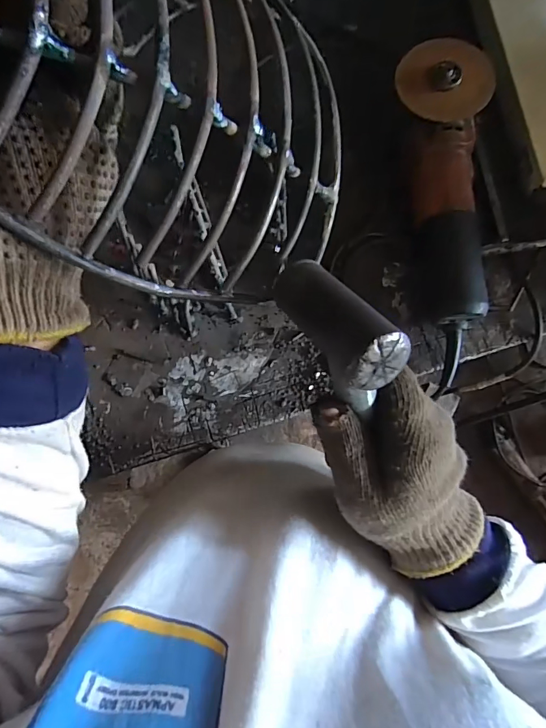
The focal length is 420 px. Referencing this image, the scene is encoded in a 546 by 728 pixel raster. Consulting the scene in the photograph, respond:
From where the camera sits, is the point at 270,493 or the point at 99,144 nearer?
the point at 99,144

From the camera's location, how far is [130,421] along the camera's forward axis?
16.71 inches

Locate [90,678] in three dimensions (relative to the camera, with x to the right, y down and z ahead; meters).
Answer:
(-0.072, 0.124, 0.165)

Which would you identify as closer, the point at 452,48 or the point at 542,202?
the point at 452,48

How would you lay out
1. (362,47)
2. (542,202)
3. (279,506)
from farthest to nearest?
(362,47), (542,202), (279,506)

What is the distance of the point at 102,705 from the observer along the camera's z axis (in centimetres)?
16.1

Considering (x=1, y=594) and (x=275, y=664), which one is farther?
(x=1, y=594)

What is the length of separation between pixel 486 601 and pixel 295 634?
0.127 m

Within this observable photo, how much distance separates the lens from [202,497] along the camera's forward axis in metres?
0.298

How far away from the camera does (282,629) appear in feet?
0.656

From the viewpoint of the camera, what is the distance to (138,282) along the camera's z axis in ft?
0.600

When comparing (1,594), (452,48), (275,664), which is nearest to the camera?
(275,664)

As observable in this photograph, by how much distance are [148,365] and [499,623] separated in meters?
0.360

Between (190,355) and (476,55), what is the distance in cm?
40.9

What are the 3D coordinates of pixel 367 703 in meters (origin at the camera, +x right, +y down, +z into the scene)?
(0.042, 0.152, 0.188)

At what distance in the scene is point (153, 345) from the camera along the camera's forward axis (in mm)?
443

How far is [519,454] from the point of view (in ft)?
4.140

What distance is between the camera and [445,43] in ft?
1.351

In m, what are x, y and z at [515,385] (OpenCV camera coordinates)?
(0.777, 0.070, 1.345)

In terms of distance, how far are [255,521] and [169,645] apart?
0.094m

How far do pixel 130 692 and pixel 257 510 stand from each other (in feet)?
0.424

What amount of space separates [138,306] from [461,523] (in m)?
0.361

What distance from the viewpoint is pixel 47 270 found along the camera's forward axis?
0.576ft
